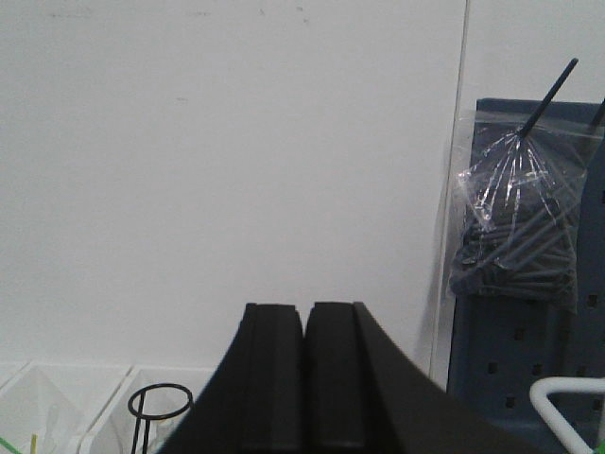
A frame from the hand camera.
the surface at (97,258) camera distance ... 71.3 cm.
the surface at (478,166) range from camera ... 66.0 cm.
the surface at (359,439) range from camera ... 7.3 cm.
the surface at (256,118) camera range ... 68.5 cm.
the surface at (579,336) camera depth ... 70.8 cm.
depth of the surface at (342,93) ... 68.1 cm.
